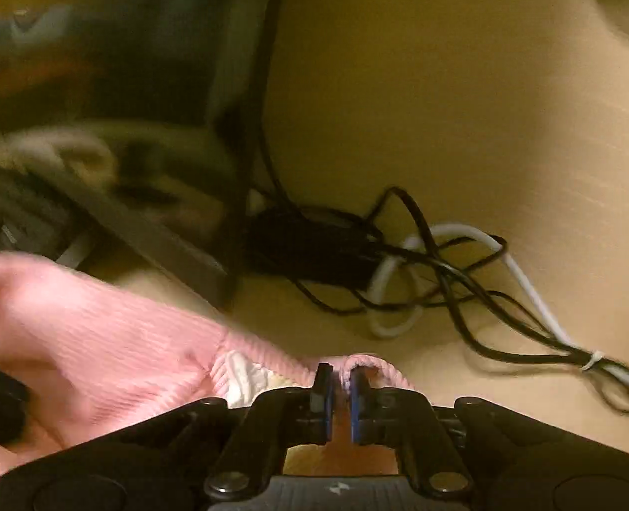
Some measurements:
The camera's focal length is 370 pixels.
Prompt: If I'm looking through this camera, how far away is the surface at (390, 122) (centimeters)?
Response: 29.7

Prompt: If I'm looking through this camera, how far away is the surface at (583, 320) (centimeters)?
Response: 24.5

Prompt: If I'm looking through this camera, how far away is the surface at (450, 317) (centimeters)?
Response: 26.5

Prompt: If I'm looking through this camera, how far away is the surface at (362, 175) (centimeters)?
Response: 32.4

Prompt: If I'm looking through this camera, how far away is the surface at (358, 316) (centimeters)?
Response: 26.7

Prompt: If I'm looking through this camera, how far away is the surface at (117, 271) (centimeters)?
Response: 30.5

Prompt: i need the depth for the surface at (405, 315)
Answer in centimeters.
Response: 26.8

